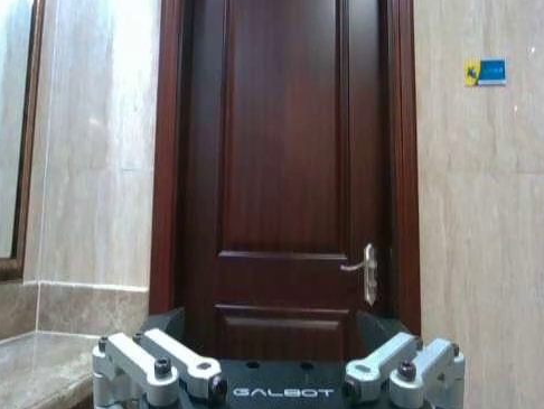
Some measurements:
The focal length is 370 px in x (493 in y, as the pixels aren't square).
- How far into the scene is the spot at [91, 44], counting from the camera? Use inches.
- The spot at [91, 44] sits about 48.1 in away.
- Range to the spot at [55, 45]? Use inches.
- 48.1 in or so.
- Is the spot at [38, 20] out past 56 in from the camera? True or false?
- False
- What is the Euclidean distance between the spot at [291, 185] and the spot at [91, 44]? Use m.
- Around 0.783 m.
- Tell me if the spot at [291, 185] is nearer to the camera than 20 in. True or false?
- False
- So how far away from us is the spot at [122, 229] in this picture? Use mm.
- 1148 mm or so.
